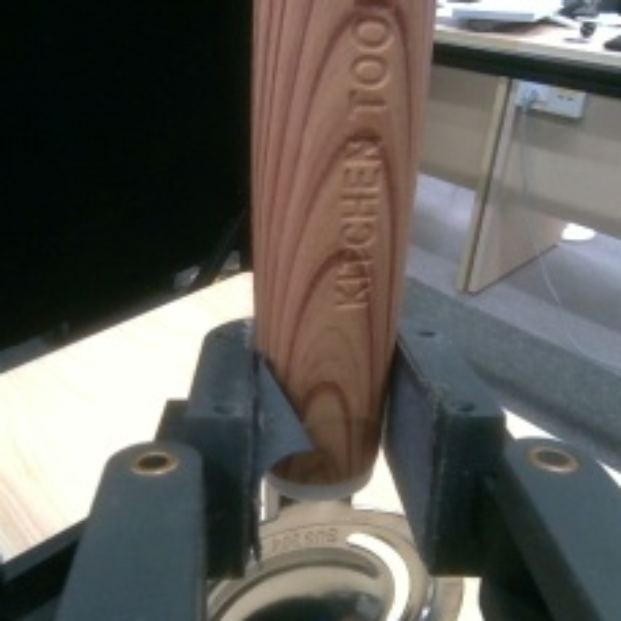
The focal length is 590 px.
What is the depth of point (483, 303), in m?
1.895
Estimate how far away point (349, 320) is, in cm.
8.8
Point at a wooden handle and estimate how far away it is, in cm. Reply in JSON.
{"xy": [341, 47], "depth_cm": 7.4}
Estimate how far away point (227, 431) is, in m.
0.077
